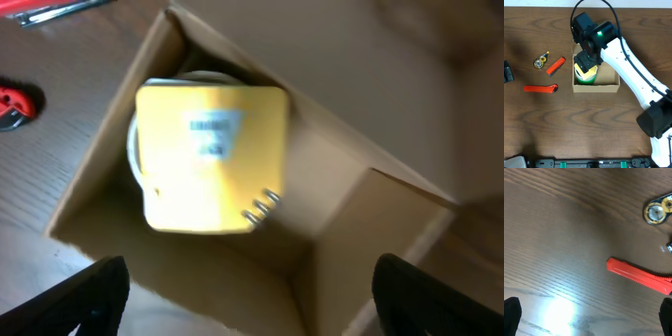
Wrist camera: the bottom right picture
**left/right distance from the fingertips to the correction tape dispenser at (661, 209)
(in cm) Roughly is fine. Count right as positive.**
14

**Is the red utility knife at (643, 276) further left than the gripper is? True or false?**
false

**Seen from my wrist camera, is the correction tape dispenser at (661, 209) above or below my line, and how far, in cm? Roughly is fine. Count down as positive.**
-2

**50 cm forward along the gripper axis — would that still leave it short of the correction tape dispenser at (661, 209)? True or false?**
false

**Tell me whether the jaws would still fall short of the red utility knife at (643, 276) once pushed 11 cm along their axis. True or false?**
true

